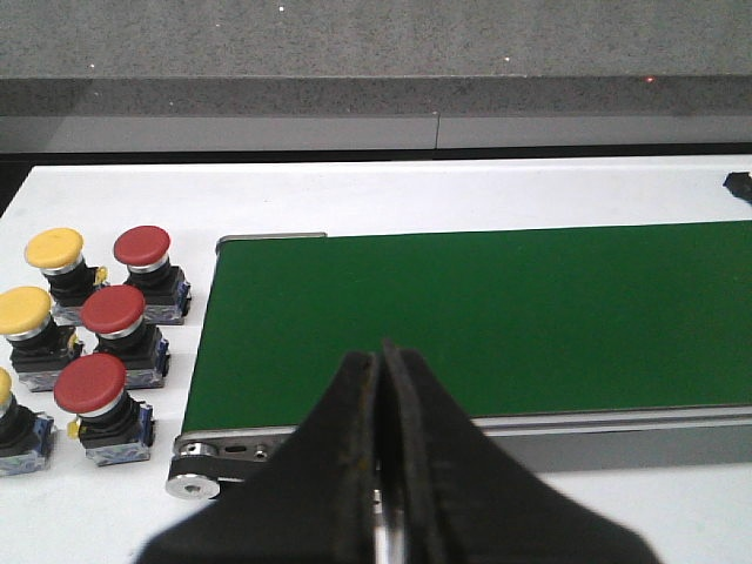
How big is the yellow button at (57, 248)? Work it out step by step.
Actual size ≈ 3.7 cm
Edge pixels: (26, 248), (81, 248)
Size in the image = 81 − 26 = 55 px
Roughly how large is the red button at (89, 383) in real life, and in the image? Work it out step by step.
Actual size ≈ 3.8 cm
Edge pixels: (55, 383), (125, 383)
Size in the image = 125 − 55 = 70 px
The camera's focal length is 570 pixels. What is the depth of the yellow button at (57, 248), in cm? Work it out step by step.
Distance from the camera = focal length × actual size / size in the image = 570 × 3.7 / 55 = 38.3 cm
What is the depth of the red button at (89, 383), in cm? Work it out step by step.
Distance from the camera = focal length × actual size / size in the image = 570 × 3.8 / 70 = 30.9 cm
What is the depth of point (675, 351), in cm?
34.8
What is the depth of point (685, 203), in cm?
54.9
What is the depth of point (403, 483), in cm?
8.3
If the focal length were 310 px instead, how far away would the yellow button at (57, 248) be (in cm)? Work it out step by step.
Distance from the camera = focal length × actual size / size in the image = 310 × 3.7 / 55 = 20.9 cm
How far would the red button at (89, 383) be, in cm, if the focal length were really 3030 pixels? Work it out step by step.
Distance from the camera = focal length × actual size / size in the image = 3030 × 3.8 / 70 = 164.5 cm
